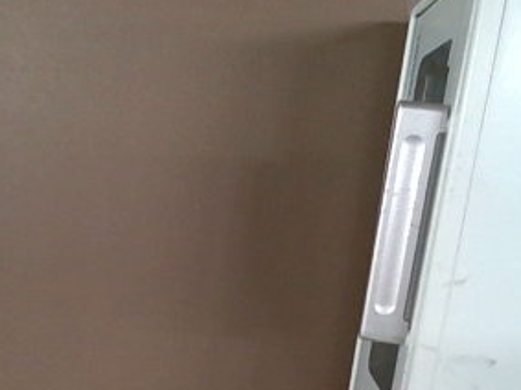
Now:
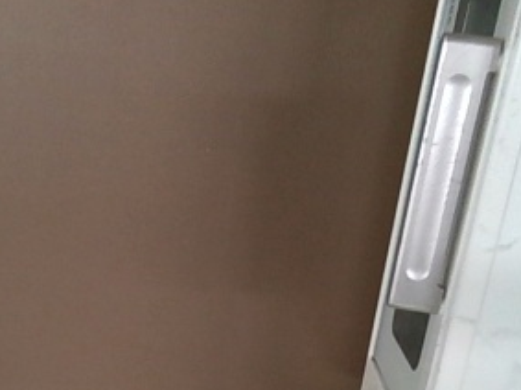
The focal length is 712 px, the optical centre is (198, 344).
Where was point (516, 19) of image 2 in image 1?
[458, 89]
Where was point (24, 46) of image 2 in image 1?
[33, 116]
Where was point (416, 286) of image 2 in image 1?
[384, 319]
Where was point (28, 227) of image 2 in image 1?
[33, 277]
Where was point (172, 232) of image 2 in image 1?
[165, 282]
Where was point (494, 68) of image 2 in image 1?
[443, 130]
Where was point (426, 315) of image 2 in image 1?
[395, 347]
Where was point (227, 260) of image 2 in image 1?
[217, 307]
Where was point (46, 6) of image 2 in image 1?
[53, 81]
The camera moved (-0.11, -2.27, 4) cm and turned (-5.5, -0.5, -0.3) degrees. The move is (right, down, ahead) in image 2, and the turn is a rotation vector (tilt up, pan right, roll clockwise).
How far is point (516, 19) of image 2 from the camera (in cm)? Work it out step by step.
In image 1: (458, 89)
Lens distortion: too large to triangulate
Depth: about 31.0 cm
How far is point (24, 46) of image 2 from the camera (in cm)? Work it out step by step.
In image 1: (33, 116)
Lens distortion: small
With the camera's turn undone = (33, 116) rotated by (5.5, 0.5, 0.3) degrees = (35, 38)
Parallax in x = 35 - 24 = 11 px
Pixels from centre = 35 - 198 = -163 px
Depth = (focal length * move right - pixels from centre * move ahead) / parallax = (712 * (-0.11) - (-163) * 4) / 11 = (-78.32 - (-652)) / 11 = 573.68 / 11 = 52.2 cm
